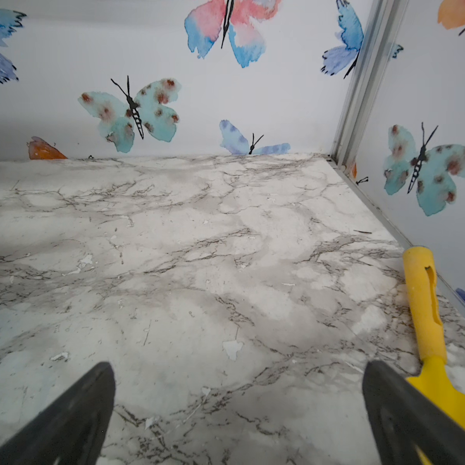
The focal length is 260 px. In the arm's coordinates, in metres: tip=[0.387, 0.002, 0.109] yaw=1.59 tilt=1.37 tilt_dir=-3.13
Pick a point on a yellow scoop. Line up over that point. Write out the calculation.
Yellow scoop: pixel (422, 305)
Spot straight below the gripper: (223, 457)
Gap right in the image ≈ 0.163 m
Gap up in the image ≈ 0.094 m
Image right, in the arm's axes = (cos(yaw), sin(yaw)) = (cos(1.59), sin(1.59)) = (-0.019, 1.000)
Image up, in the arm's axes = (-sin(yaw), cos(yaw)) = (-1.000, -0.019)
Move = gap right × image right + gap up × image up = 0.163 × (-0.019, 1.000) + 0.094 × (-1.000, -0.019) = (-0.097, 0.161) m
New position = tip + move = (0.387, 0.002) + (-0.097, 0.161) = (0.290, 0.163) m
Length of the move = √((-0.097)² + 0.161²) = 0.188 m
Lined up before moving (within 0.02 m)? 0.188 ≥ 0.02, so no
